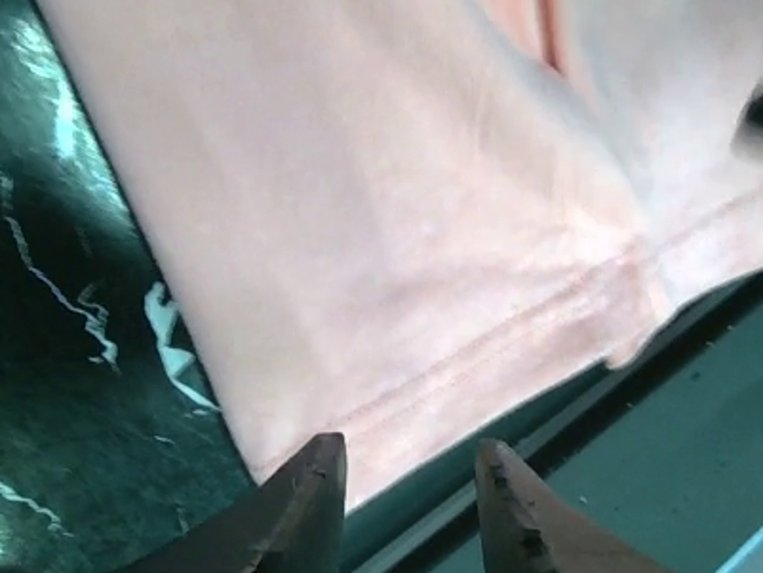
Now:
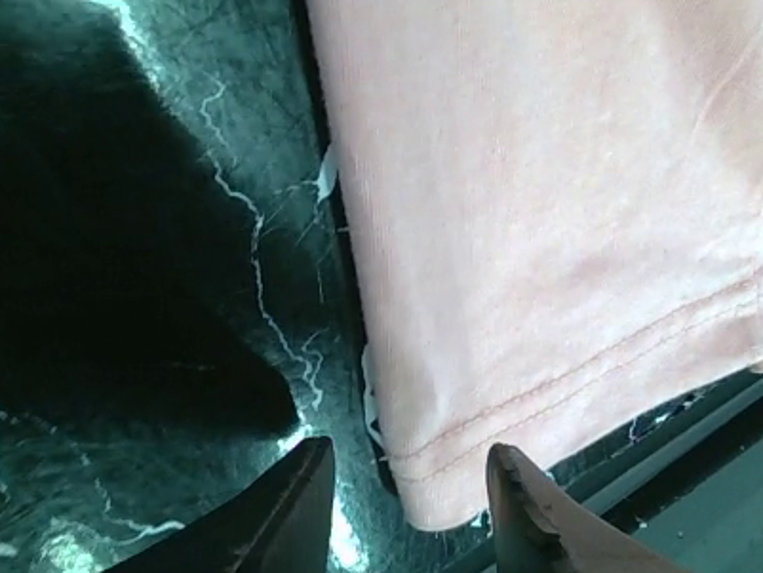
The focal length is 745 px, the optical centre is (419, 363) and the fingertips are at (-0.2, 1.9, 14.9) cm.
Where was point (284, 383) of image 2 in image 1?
[70, 335]
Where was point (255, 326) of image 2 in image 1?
[24, 280]
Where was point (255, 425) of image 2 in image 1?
[49, 377]
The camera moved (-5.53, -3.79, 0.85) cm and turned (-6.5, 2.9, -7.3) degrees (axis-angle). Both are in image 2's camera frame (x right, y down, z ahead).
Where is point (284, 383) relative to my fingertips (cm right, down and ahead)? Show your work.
Same point in image 1: (70, 335)
Lens distortion: small
Corrected for the turn = (70, 335) rotated by (6.5, -2.9, 7.3) degrees = (30, 199)
Disparity in x = 30 - 284 = -254 px
Pixels from centre = 30 - 419 = -389 px
Depth = (focal length · move right - pixels from centre · move ahead) / disparity = (745 · (-5.53) - (-389) · 0.85) / (-254) = (-4119.85 - (-330.65)) / (-254) = -3789.2 / (-254) = 14.9 cm
Right of the camera = (x - centre x) · depth / focal length = (284 - 419) · 14.9 / 745 = -2.7 cm
Down from the camera = (y - centre y) · depth / focal length = (383 - 363) · 14.9 / 745 = 0.4 cm
From the fingertips = (right, down, depth) - fingertips = (-2.7, 0.4, 14.9) - (-0.2, 1.9, 14.9) = (-2.5, -1.5, 0.0) cm
Would closing now pinch that exact spot? maybe
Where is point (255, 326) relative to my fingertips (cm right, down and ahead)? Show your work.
Same point in image 1: (24, 280)
Lens distortion: small
Corrected for the turn = (24, 280) rotated by (6.5, -2.9, 7.3) degrees = (-16, 134)
Disparity in x = -16 - 255 = -271 px
Pixels from centre = -16 - 419 = -435 px
Depth = (focal length · move right - pixels from centre · move ahead) / disparity = (745 · (-5.53) - (-435) · 0.85) / (-271) = (-4119.85 - (-369.75)) / (-271) = -3750.1 / (-271) = 13.8 cm
Right of the camera = (x - centre x) · depth / focal length = (255 - 419) · 13.8 / 745 = -3.0 cm
Down from the camera = (y - centre y) · depth / focal length = (326 - 363) · 13.8 / 745 = -0.7 cm
From the fingertips = (right, down, depth) - fingertips = (-3.0, -0.7, 13.8) - (-0.2, 1.9, 14.9) = (-2.8, -2.6, -1.1) cm
Would closing now pinch that exact spot? no
